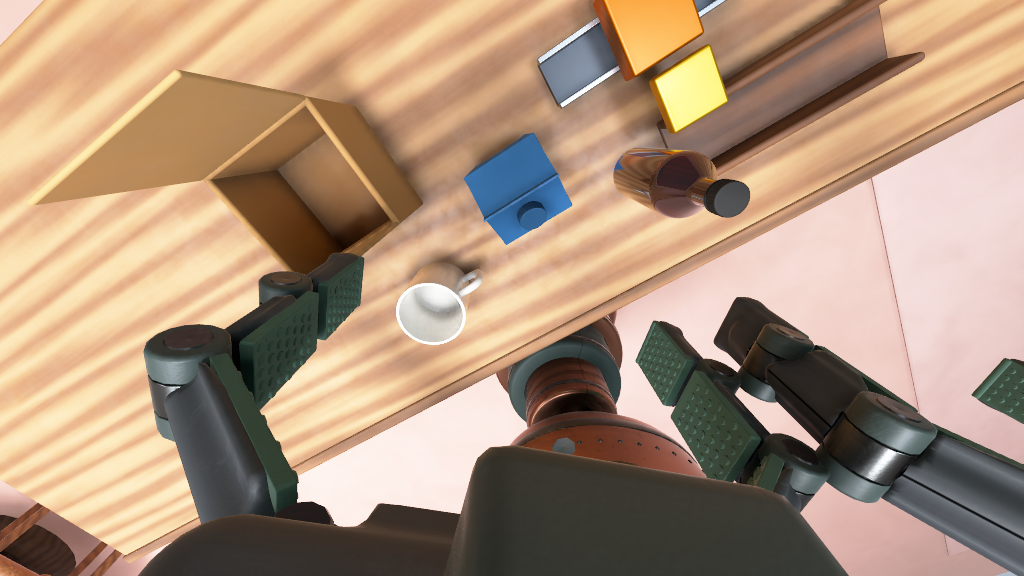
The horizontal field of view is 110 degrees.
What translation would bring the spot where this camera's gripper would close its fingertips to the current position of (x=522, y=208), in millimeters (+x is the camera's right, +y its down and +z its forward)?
(13, -96, 212)

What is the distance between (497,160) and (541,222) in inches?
3.19

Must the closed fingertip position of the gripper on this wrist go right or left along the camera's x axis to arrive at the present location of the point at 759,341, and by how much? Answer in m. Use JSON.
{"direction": "right", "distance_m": 0.094}

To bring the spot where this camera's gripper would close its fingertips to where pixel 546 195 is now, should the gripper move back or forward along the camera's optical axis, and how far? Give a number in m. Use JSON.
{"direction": "forward", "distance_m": 0.212}

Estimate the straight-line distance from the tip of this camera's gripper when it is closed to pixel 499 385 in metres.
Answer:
1.542

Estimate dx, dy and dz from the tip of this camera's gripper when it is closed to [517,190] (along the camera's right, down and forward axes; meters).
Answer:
(0.007, -0.113, 0.204)

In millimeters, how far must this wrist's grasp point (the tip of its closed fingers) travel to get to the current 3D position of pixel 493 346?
499

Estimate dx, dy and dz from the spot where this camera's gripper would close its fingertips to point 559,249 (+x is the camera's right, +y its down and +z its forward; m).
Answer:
(0.079, -0.075, 0.419)

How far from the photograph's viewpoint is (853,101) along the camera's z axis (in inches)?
20.20

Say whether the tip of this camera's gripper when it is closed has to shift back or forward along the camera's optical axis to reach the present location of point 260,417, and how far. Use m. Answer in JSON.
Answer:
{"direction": "back", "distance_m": 0.098}

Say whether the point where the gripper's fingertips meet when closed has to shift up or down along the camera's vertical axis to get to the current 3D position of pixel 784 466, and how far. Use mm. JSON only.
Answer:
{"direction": "down", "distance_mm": 38}

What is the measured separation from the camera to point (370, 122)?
1.684ft

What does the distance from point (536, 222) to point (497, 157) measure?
0.081 meters

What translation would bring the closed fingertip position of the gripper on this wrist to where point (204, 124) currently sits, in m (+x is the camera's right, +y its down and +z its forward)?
(-0.255, -0.148, 0.129)

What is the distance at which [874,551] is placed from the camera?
2.171 m

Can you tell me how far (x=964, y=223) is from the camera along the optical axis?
1383 millimetres

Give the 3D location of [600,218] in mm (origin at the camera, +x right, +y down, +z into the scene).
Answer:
(140, -110, 572)

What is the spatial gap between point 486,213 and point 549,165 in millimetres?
81

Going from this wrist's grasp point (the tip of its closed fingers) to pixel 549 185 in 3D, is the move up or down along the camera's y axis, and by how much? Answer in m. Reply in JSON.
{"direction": "up", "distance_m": 0.118}

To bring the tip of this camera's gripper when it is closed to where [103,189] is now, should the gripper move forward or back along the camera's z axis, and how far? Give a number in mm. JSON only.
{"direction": "forward", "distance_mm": 126}
